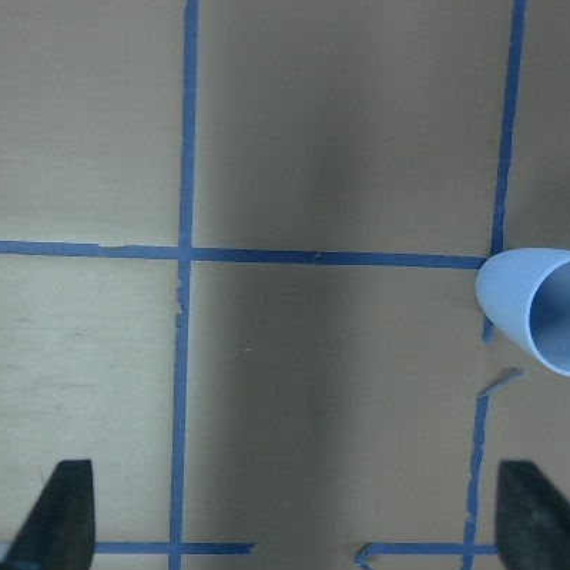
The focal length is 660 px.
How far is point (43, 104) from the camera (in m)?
0.48
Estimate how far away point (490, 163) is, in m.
0.51
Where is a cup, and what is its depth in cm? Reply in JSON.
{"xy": [569, 307], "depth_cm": 48.2}
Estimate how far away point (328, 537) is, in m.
0.54
